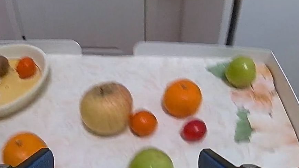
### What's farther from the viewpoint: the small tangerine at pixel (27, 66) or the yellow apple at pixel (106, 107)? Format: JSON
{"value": "small tangerine"}

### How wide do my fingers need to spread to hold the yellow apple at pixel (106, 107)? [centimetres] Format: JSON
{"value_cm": 6.8}

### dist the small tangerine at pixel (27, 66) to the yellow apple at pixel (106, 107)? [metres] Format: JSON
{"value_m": 0.198}

